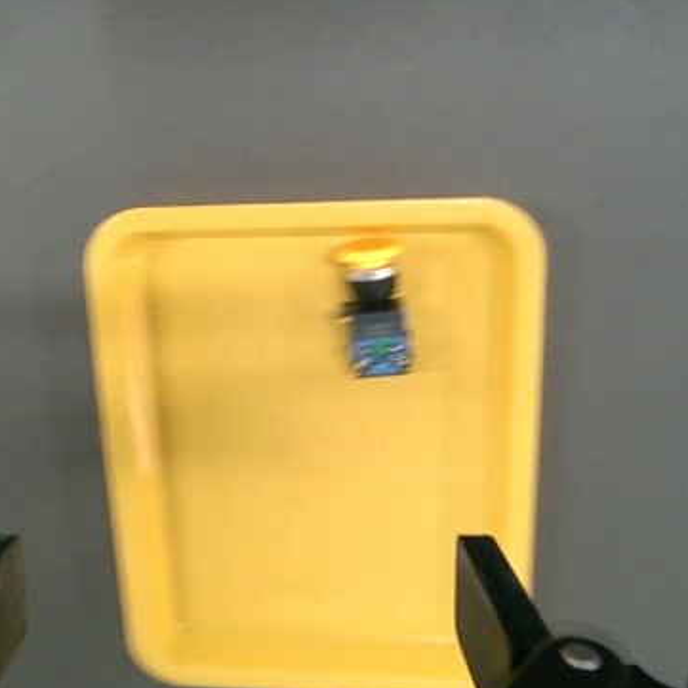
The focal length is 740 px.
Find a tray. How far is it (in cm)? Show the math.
Pixel: (231, 509)
Edge pixels: (103, 449), (538, 449)
Size in pixels = 538 − 103 = 435 px
Real size ≈ 27.2 cm
Depth = focal length × real size ÷ size in pixels = 740 × 27.2 ÷ 435 = 46.3 cm
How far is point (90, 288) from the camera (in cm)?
44.4
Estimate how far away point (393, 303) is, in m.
0.436
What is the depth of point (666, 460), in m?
0.461
